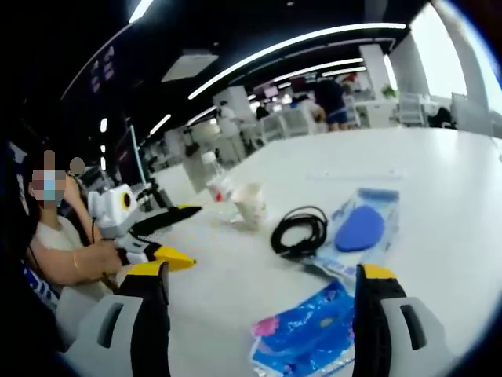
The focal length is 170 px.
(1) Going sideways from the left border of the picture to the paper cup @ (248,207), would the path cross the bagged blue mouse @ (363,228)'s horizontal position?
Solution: no
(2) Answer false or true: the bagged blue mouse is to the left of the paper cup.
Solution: false
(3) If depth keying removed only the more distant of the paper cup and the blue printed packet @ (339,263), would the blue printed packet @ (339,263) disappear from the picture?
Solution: no
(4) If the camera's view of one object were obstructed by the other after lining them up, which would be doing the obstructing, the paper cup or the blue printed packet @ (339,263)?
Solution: the blue printed packet
